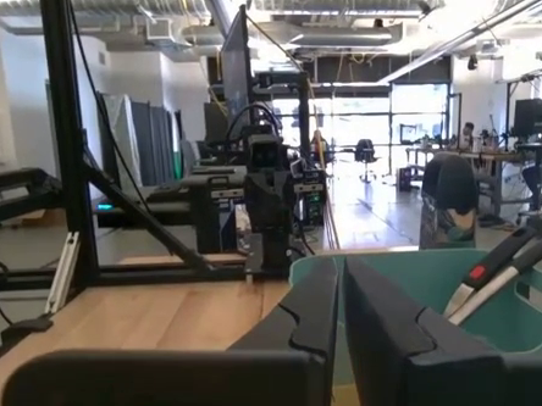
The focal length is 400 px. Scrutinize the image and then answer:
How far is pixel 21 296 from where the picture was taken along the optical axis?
73.8 cm

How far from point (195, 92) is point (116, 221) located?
4.476 meters

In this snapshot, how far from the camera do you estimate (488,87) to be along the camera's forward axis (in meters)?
4.851

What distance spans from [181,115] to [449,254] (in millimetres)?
5297

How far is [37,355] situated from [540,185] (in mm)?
4234

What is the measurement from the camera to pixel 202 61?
5367mm

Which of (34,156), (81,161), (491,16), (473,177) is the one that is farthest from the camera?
(34,156)

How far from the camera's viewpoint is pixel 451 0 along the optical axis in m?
3.754

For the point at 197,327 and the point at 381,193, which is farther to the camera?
the point at 381,193

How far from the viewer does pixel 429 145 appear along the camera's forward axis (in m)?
4.839

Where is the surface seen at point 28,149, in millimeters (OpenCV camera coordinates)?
(-2529, -565, 4378)

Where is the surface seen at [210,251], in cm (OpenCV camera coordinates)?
(-18.1, 15.0, 123.3)

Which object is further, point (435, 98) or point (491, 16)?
point (435, 98)

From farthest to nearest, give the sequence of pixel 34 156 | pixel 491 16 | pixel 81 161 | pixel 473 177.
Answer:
1. pixel 34 156
2. pixel 491 16
3. pixel 81 161
4. pixel 473 177

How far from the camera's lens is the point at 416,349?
6.0 cm

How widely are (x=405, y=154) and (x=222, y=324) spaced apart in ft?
15.728

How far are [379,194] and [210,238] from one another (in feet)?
13.734

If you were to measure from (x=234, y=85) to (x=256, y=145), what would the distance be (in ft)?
2.605

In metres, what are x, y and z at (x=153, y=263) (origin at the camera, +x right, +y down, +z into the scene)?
(-0.235, 0.124, 0.822)

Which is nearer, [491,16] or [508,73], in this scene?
[491,16]

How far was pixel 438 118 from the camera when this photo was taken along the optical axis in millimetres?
4924

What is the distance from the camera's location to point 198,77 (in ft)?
17.657

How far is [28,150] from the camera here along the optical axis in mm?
4377
